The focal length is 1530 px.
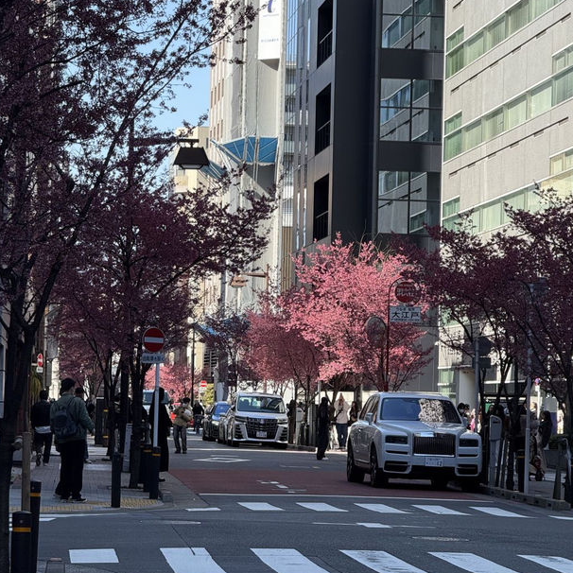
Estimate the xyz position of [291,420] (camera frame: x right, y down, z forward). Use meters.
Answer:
(0.21, 5.49, 62.76)

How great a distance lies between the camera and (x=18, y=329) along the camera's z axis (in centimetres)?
1234

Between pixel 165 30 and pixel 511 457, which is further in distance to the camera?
pixel 511 457

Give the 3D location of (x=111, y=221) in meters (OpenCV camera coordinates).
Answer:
(-1.40, -0.52, 12.20)

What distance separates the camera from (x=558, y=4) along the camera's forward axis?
49.5 meters

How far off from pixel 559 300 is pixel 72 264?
16.1 meters

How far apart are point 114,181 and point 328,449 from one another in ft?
136

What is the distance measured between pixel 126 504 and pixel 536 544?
25.5 ft

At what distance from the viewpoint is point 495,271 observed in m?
31.4

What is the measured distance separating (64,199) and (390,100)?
62644 mm

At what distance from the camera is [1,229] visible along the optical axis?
1024cm

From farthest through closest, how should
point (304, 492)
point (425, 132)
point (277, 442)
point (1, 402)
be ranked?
1. point (425, 132)
2. point (277, 442)
3. point (1, 402)
4. point (304, 492)

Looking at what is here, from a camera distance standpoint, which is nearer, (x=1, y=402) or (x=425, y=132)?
(x=1, y=402)

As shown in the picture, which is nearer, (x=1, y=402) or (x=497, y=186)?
(x=1, y=402)

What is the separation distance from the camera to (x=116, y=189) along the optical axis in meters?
13.0

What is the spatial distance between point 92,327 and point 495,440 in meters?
7.94

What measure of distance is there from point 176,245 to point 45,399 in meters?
9.82

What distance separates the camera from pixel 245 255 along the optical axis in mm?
29097

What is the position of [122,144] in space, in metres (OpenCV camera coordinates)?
(-1.28, -1.11, 11.90)

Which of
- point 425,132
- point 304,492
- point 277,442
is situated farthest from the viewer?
point 425,132

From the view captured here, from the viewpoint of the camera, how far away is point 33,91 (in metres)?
10.2

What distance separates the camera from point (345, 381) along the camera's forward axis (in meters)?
63.0

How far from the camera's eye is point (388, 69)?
72.5m
